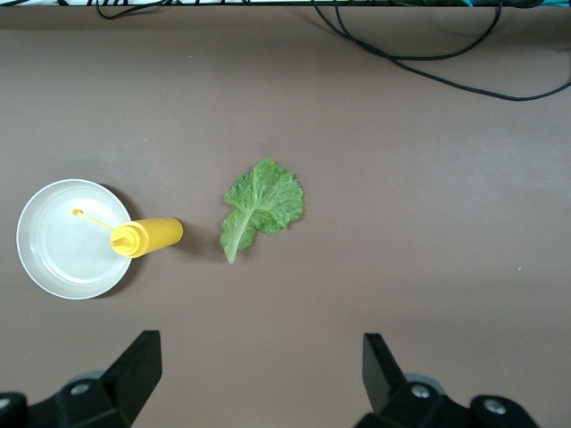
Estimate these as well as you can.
Is the surface at (104, 391) more than 5 cm from where the picture was taken?
Yes.
Estimate the distance that separates the surface at (280, 276) and the surface at (434, 412).
approx 48.5 cm
Is distance camera to the surface at (434, 412) smaller than 6 cm?
No.
How far into the scene is the surface at (493, 315), counting from the camera?
Somewhere near 56.2 cm.
Please compute the straight-line distance between the surface at (248, 127) and the surface at (104, 391).
~50.3 cm
Estimate the camera's range to the surface at (280, 276).
Depth: 57.5 cm.
What's the camera depth reading for the surface at (3, 179)?
Estimated at 59.1 cm.
Let me know the depth of the surface at (248, 127).
Somewhere near 57.0 cm.
